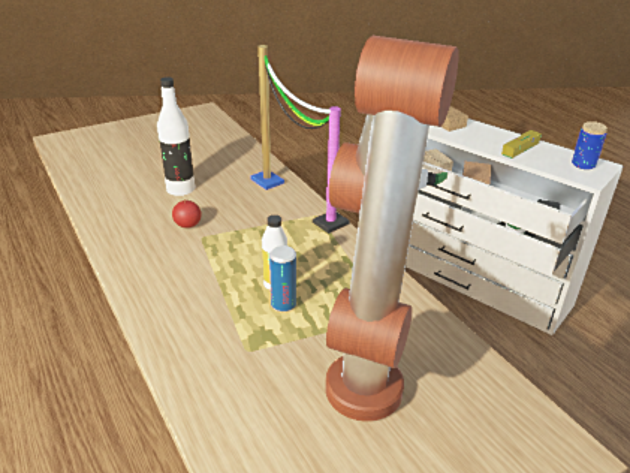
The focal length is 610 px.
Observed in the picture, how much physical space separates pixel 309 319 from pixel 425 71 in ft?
1.998

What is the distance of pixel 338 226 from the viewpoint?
149.0 cm

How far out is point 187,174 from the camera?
1.598m

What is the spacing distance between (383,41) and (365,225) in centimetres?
25.3

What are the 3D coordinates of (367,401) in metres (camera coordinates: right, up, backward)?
(0.087, -0.276, -1.006)

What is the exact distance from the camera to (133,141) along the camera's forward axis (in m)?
1.881

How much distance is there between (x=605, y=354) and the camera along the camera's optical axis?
2.245 meters

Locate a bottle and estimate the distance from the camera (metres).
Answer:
(174, 144), 1.536 metres

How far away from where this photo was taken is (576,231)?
206.3 centimetres

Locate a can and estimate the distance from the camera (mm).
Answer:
(283, 277), 1185 mm

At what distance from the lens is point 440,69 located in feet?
2.495

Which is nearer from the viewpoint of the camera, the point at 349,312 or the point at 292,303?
the point at 349,312

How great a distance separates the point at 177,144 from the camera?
153.8 cm

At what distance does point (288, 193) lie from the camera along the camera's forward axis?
163.4 cm

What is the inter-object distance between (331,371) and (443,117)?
484 millimetres

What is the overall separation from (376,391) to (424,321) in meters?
0.256

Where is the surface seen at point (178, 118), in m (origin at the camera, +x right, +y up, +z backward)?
(-0.337, 0.291, -1.517)
